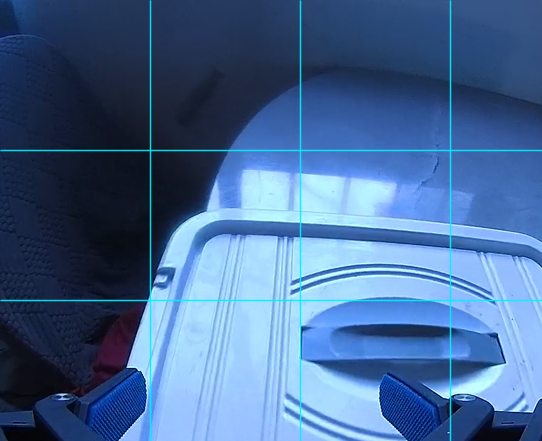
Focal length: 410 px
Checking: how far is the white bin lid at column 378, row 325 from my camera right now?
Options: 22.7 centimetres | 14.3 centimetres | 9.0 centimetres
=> 22.7 centimetres
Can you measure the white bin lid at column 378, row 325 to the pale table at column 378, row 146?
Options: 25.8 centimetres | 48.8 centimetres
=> 25.8 centimetres
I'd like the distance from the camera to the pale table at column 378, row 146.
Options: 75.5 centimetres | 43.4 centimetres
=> 43.4 centimetres
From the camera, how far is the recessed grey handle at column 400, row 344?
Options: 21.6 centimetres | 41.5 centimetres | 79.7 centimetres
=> 21.6 centimetres
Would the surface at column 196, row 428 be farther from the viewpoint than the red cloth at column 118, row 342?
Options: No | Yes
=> No
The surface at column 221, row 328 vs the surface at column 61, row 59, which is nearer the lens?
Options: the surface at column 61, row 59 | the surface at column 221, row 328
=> the surface at column 221, row 328
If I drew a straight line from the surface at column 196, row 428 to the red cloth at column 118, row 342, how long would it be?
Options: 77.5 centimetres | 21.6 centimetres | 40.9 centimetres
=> 40.9 centimetres
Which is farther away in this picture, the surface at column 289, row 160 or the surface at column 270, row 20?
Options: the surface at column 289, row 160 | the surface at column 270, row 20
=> the surface at column 270, row 20
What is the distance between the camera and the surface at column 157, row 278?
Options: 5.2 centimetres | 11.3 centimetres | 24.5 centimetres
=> 24.5 centimetres
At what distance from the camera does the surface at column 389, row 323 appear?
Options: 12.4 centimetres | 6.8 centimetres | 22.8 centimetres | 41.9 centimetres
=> 22.8 centimetres
